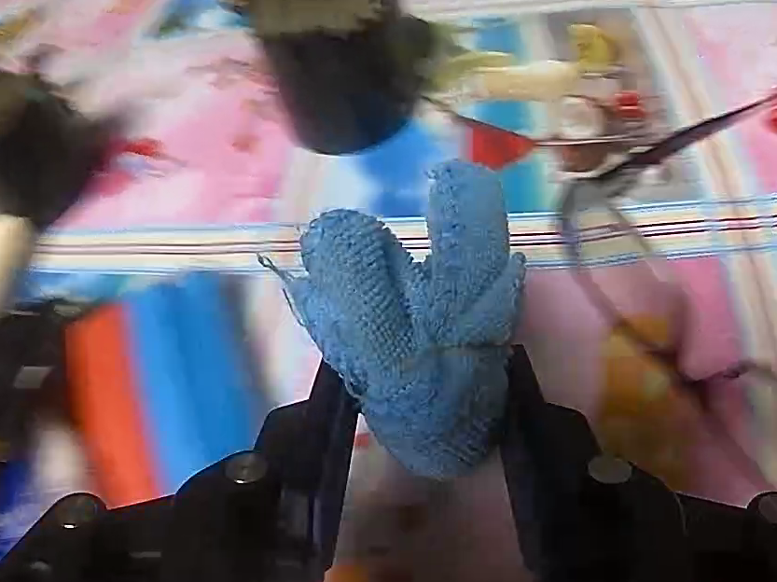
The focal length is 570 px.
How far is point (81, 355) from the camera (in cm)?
15.5
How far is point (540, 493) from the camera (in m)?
0.07
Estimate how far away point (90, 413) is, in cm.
14.1
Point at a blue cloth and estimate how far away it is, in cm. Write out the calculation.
Pixel: (415, 338)
Endpoints: (386, 227), (481, 460)
Size in pixels = √((481 − 386)² + (460 − 227)²) = 252 px
Physical size ≈ 4.5 cm
Depth = focal length × physical size ÷ size in pixels = 570 × 4.5 ÷ 252 = 10.2 cm
